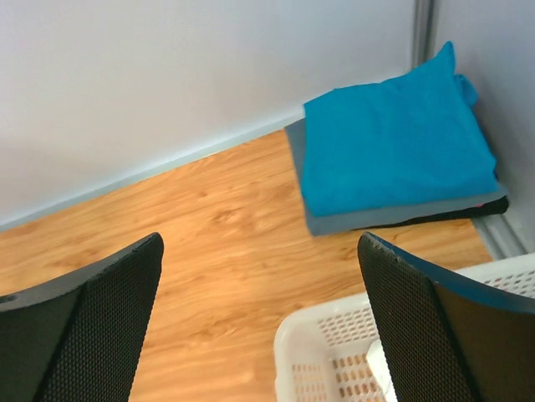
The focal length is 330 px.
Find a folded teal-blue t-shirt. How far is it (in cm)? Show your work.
Location: (393, 142)
Edge pixels: (303, 166), (473, 116)
Size in the image = sqrt((473 - 303)**2 + (166 - 116)**2) = 177 px
Actual size ~ 21.5 cm
Depth = focal length * actual size / size in the image = 330 * 21.5 / 177 = 40.1 cm
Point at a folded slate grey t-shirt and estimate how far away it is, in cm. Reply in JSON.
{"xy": [368, 219], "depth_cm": 41.3}
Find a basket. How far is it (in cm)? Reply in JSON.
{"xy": [318, 336], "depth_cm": 37.6}
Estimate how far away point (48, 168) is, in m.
0.657
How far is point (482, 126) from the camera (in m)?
0.470
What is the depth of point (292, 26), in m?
0.496
